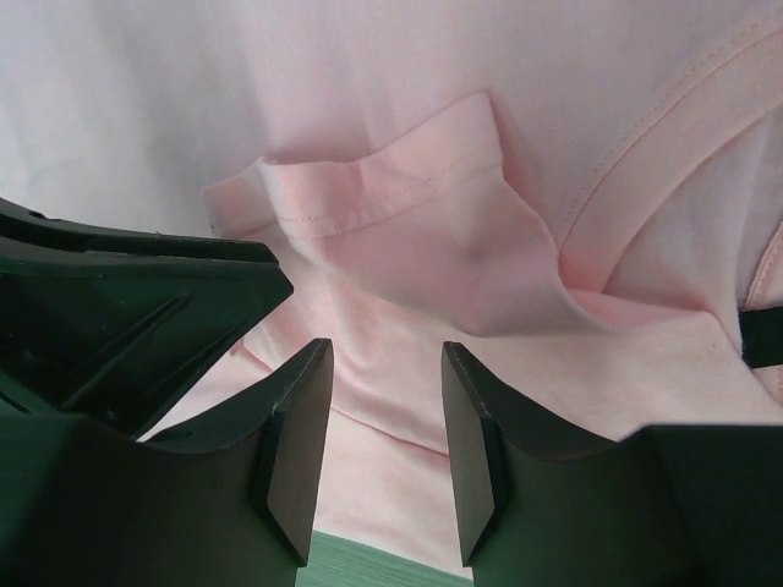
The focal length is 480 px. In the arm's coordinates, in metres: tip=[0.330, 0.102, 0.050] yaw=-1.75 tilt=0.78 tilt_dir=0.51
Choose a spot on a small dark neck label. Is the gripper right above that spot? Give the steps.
Small dark neck label: pixel (761, 334)
Spot straight below the gripper: (430, 321)
Error right in the image ≈ 0.096 m
Error up in the image ≈ 0.016 m, ignoring height (the point only appears below the landing spot because of the viewpoint)
Image right, in the arm's axes = (cos(yaw), sin(yaw)) = (cos(-1.75), sin(-1.75)) = (-0.178, -0.984)
Image up, in the arm's axes = (-sin(yaw), cos(yaw)) = (0.984, -0.178)
Move = error right × image right + error up × image up = 0.096 × (-0.178, -0.984) + 0.016 × (0.984, -0.178) = (-0.001, -0.097) m
Target = tip + move = (0.330, 0.102) + (-0.001, -0.097) = (0.329, 0.005) m
Length of the move = √((-0.001)² + (-0.097)²) = 0.097 m
Lined up (within 0.02 m)? 0.097 ≥ 0.02, so no
